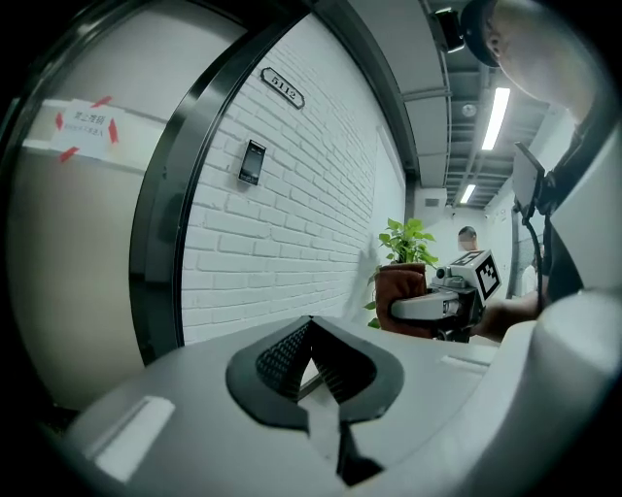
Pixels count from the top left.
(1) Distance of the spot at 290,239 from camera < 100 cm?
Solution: yes
